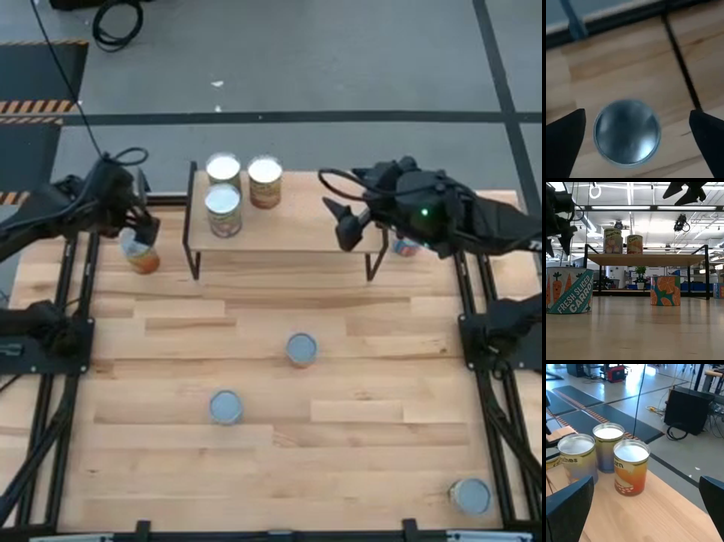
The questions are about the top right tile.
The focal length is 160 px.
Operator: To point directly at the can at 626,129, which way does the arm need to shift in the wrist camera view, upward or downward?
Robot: down
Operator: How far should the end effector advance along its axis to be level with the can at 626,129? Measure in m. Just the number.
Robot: 0.039
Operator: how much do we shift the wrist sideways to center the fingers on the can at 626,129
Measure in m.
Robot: 0.010 to the left
